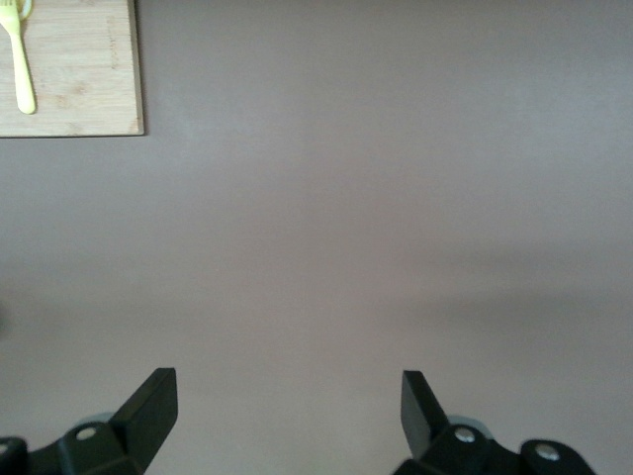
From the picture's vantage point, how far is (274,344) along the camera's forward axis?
60.3cm

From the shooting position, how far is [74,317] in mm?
617

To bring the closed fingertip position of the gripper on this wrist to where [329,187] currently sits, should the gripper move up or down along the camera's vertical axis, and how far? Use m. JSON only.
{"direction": "up", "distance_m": 0.134}

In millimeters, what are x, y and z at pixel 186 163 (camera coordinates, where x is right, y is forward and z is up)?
(-195, 562, 111)

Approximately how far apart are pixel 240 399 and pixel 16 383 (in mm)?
387

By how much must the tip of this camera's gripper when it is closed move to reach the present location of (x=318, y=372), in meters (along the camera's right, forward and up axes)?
(0.011, 0.442, -0.152)

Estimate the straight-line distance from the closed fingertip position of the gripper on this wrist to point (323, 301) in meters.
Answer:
0.42

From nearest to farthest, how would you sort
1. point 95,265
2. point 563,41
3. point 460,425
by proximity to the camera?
point 460,425 < point 563,41 < point 95,265

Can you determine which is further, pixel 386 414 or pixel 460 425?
pixel 386 414

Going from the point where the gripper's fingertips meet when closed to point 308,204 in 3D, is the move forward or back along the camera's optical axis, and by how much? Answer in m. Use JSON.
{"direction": "forward", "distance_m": 0.396}

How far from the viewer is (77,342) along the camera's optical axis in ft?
2.05

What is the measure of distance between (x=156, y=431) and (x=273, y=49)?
0.51 metres

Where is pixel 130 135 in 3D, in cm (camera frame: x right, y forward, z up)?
(-27.6, 55.5, 15.2)

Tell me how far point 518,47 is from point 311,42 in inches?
10.94

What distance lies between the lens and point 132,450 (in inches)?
4.59

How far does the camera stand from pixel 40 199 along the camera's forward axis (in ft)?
1.92

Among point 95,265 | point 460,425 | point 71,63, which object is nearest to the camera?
point 460,425

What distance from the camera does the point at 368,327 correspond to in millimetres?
587

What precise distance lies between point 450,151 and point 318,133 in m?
0.19

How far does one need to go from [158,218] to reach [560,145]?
0.59m

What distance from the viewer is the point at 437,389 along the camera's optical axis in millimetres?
598

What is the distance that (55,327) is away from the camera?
622 mm

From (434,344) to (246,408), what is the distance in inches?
12.60

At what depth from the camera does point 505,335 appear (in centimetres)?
57.5

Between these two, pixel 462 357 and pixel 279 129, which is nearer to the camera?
pixel 279 129

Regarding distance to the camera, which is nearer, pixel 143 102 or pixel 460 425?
pixel 460 425

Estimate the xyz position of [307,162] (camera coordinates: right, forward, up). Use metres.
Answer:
(-0.017, 0.550, 0.109)
